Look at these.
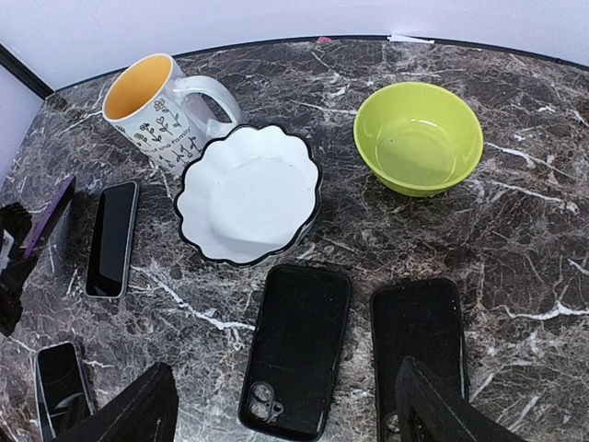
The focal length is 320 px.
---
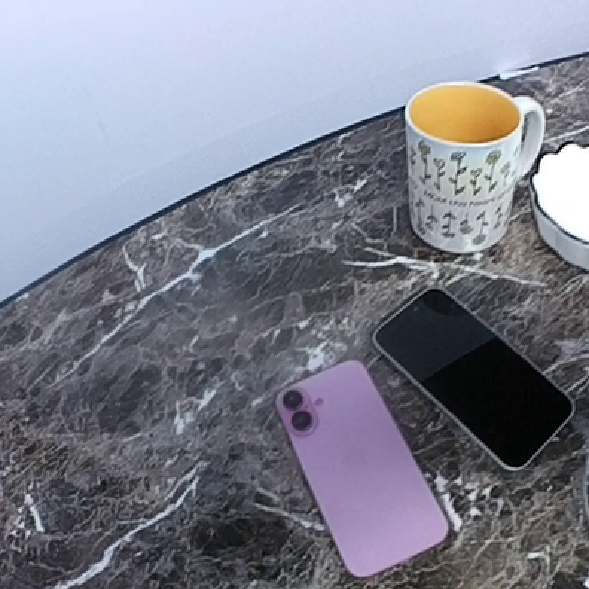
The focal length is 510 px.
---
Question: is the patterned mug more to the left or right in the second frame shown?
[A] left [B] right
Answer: B

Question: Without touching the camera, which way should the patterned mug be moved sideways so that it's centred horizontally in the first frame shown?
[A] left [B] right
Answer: B

